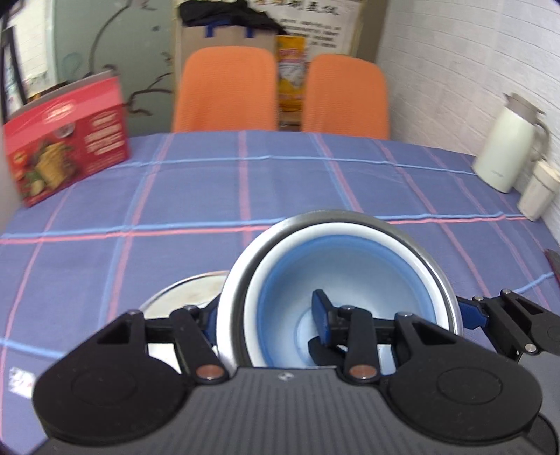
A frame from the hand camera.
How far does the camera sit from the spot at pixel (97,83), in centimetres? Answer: It's roughly 29.7 cm from the lens.
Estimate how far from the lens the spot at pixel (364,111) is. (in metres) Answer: The depth is 0.948 m.
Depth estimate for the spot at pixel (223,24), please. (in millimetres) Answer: Close to 834 mm.
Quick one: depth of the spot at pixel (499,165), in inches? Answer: I'd say 19.0 in.
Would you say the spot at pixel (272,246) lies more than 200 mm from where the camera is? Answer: Nope
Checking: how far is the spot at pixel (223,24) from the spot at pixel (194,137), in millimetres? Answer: Somewhere around 798 mm.
